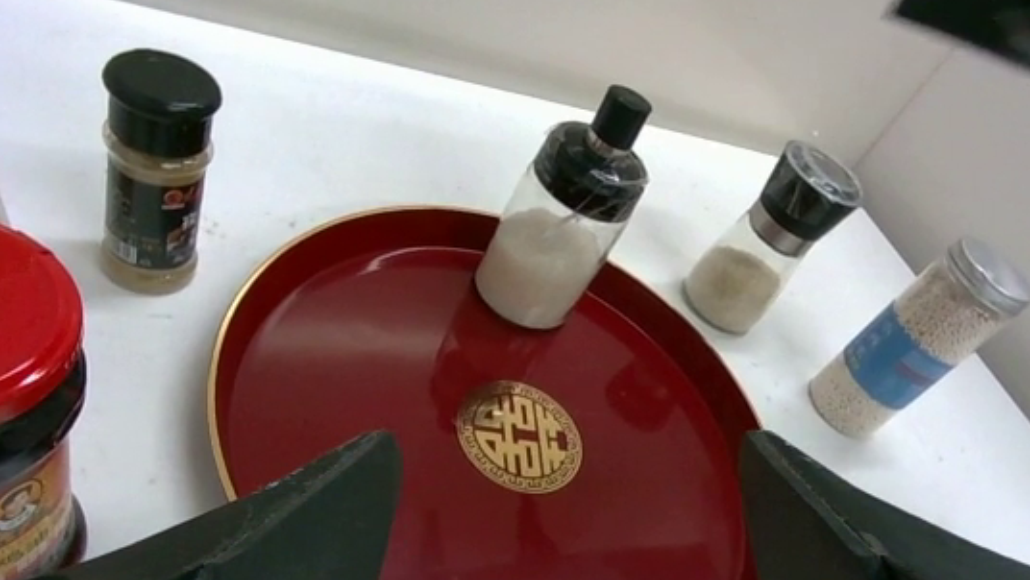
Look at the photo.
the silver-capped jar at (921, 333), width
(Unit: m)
~0.057 m.
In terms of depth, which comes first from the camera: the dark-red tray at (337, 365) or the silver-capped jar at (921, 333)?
The dark-red tray.
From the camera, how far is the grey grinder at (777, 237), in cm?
~49.6 cm.
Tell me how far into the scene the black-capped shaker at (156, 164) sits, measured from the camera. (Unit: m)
~0.302 m.
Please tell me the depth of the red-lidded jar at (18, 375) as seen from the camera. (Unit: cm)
~16.2 cm.
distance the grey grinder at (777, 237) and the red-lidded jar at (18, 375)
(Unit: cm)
~42.6 cm.
